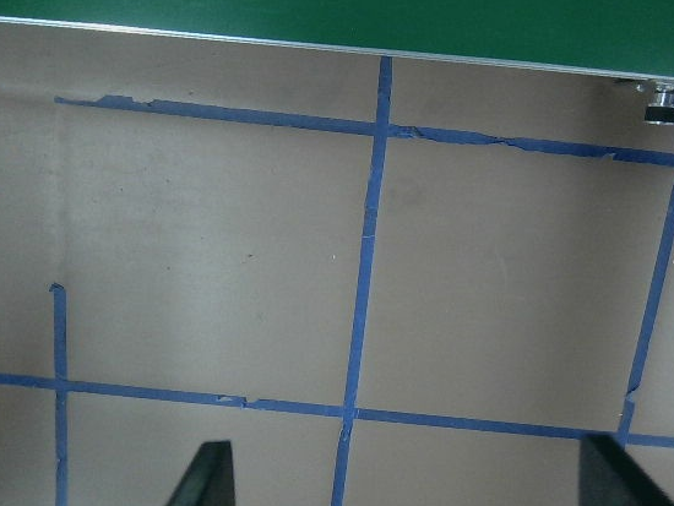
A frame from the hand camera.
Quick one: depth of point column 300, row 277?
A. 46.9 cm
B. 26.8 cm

A

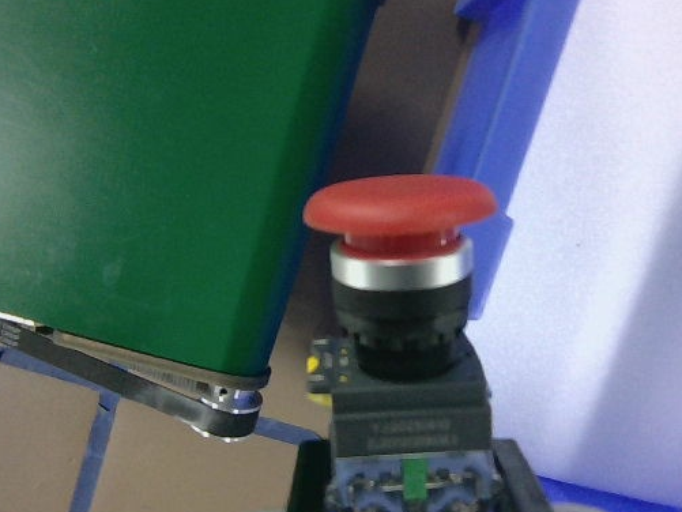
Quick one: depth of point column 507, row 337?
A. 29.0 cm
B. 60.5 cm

A

